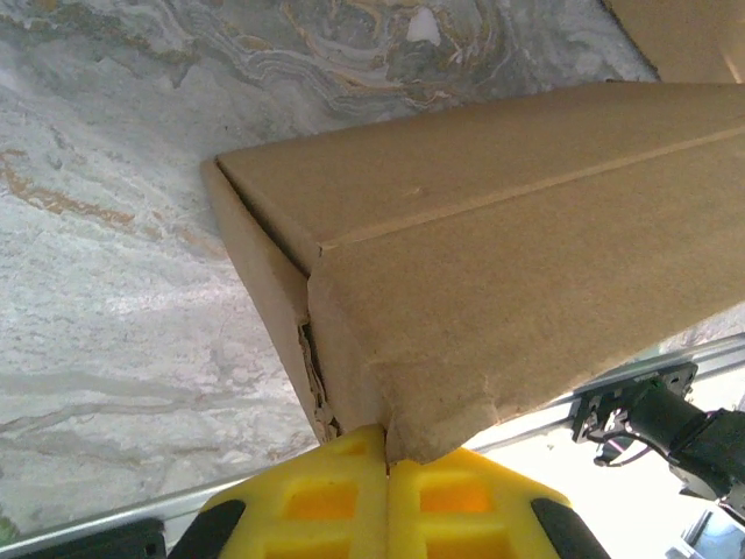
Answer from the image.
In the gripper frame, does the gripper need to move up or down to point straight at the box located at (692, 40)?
up
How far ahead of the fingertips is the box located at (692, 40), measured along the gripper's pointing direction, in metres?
0.313 m
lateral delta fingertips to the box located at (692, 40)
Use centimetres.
22.8 cm to the right
